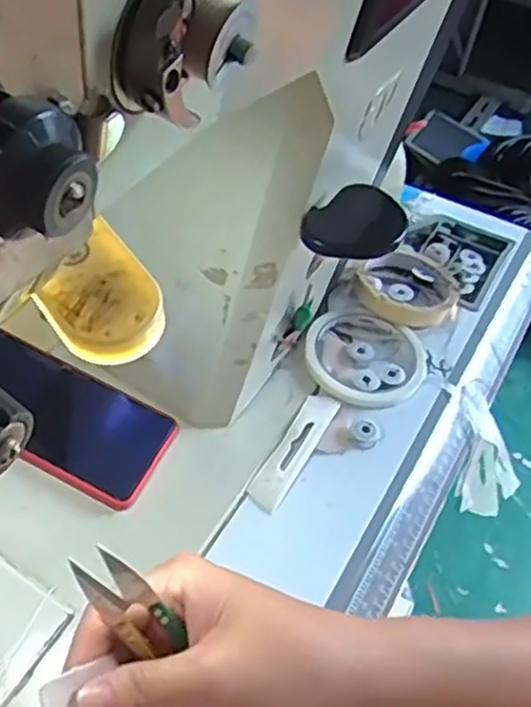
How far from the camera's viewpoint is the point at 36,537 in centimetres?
44.5

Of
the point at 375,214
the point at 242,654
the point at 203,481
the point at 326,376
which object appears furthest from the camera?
the point at 326,376

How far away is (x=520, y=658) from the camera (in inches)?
13.08

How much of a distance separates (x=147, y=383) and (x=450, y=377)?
24.3cm

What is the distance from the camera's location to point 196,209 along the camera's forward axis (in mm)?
384

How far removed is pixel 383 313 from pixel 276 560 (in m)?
0.23

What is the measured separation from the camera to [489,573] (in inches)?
51.97

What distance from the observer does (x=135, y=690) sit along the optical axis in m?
0.27

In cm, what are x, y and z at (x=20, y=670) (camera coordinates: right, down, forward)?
(-13.7, 17.7, 39.3)

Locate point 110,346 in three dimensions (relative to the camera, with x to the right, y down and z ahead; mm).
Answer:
(-46, -2, 214)

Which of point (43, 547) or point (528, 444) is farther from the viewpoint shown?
point (528, 444)

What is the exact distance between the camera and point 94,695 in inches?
10.38

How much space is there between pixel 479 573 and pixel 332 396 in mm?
893

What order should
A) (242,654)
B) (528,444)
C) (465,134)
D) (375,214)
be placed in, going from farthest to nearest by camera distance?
(465,134), (528,444), (375,214), (242,654)

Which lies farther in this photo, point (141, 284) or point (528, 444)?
point (528, 444)

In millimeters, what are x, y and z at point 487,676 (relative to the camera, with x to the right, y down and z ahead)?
(95, 139, 320)

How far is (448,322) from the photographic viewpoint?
62.1 cm

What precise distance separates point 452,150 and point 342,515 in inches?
73.33

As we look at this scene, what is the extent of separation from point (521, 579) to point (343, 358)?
0.93m

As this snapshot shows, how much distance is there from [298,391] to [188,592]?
29.0 cm

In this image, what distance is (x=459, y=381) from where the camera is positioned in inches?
23.20

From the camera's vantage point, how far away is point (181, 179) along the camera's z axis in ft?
1.23

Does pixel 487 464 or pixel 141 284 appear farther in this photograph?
pixel 487 464
